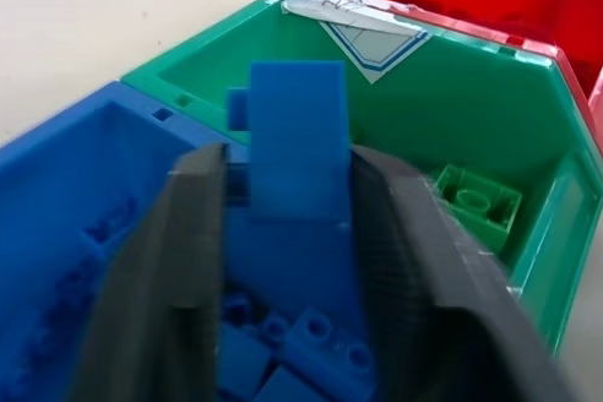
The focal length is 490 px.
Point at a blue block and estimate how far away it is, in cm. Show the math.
Position in the image: (326, 354)
Endpoints: (316, 387), (353, 337)
Size in pixels = sqrt((353 - 316)^2 + (387 - 337)^2) = 62 px
Physical size: about 1.9 cm
Depth = focal length * physical size / size in pixels = 490 * 1.9 / 62 = 15.0 cm
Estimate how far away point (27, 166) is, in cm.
16.5
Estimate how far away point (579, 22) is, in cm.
29.1
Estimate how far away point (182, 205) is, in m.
0.073
